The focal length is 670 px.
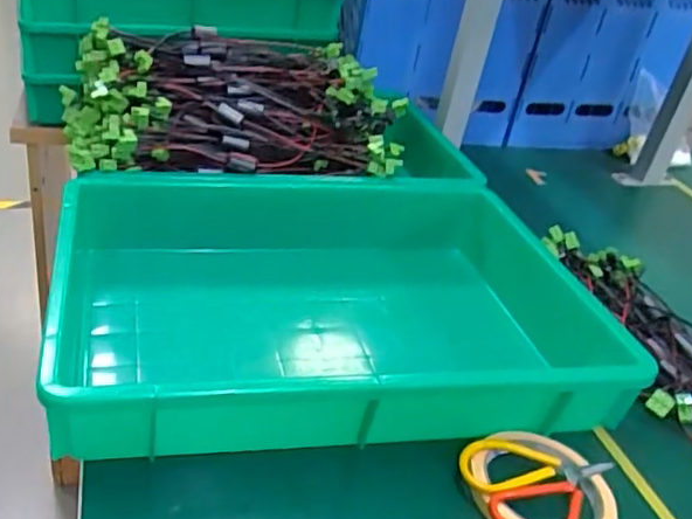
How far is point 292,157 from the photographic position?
717mm

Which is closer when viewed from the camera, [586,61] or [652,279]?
[652,279]

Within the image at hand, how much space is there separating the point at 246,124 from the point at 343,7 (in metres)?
0.389

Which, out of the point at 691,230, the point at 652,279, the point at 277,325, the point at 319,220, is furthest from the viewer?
the point at 691,230

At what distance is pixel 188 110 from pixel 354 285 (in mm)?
257

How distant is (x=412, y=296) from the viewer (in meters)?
0.694

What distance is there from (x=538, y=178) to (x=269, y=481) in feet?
2.288

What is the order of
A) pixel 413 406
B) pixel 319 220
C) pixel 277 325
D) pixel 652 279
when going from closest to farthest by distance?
pixel 413 406
pixel 277 325
pixel 319 220
pixel 652 279

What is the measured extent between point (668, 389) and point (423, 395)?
0.834 feet

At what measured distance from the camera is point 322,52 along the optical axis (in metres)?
0.811

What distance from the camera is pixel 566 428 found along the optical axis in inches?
21.85

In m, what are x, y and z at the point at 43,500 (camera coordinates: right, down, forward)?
(-0.617, 0.494, 1.314)

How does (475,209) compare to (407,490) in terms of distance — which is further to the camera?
(475,209)

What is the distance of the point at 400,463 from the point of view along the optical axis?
498 millimetres

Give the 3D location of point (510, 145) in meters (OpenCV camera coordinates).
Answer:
(0.257, -0.182, 1.112)

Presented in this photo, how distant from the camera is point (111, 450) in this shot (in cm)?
43.6

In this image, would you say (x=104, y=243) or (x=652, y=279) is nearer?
(x=104, y=243)

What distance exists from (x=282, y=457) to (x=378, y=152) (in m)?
0.371

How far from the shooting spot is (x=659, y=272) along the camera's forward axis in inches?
34.56

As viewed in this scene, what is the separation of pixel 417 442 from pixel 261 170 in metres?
0.325

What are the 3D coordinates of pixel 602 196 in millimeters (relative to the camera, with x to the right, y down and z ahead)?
(363, -91, 1023)

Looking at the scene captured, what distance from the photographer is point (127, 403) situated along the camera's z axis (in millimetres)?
399

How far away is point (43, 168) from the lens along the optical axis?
0.969m
